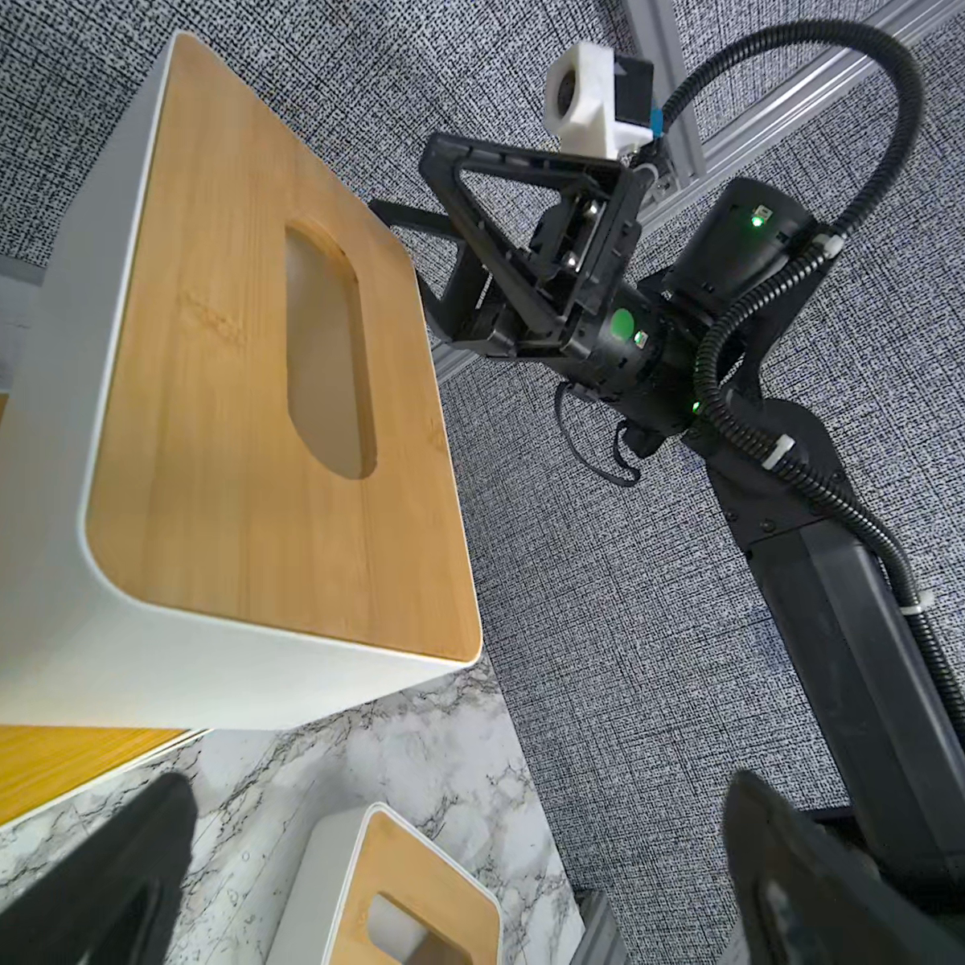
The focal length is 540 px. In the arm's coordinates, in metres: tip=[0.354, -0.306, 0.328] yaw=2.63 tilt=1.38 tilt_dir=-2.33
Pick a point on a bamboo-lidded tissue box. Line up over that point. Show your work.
Bamboo-lidded tissue box: at (214, 560)
Going straight down, the gripper lands at: (336, 828)
Error right in the picture ≈ -0.043 m
Error up in the picture ≈ 0.034 m
Picture right, in the arm's axes = (cos(yaw), sin(yaw)) = (cos(2.63), sin(2.63)) = (-0.872, 0.490)
Picture up, in the arm's axes = (-sin(yaw), cos(yaw)) = (-0.490, -0.872)
Move = error right × picture right + error up × picture up = -0.043 × (-0.872, 0.490) + 0.034 × (-0.490, -0.872) = (0.021, -0.051) m
Target = tip + move = (0.354, -0.306) + (0.021, -0.051) = (0.375, -0.357) m
Length of the move = √(0.021² + (-0.051)²) = 0.055 m
Lined up already (within 0.02 m)? 0.055 ≥ 0.02, so no
